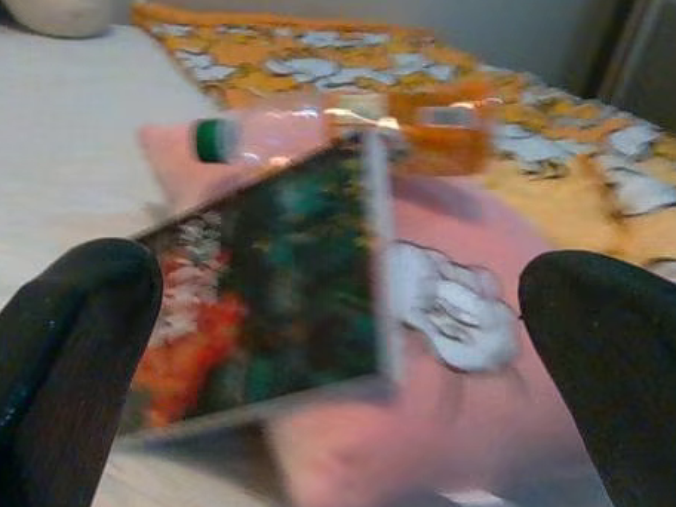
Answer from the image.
How far is the book at 263,288 to the spot at pixel 337,100?
A. 0.06m B. 0.12m C. 0.02m D. 0.03m
B. 0.12m
For this image, is the camera closer to the book at 263,288 or not, when compared with the spot at pixel 181,48?
A. No B. Yes
B. Yes
What distance separates the spot at pixel 408,187 from the camera?
A. 0.65m B. 0.12m C. 0.37m D. 0.21m
C. 0.37m
Camera-to-spot at pixel 42,147 range?
A. 0.63m B. 0.90m C. 0.44m D. 1.29m
A. 0.63m
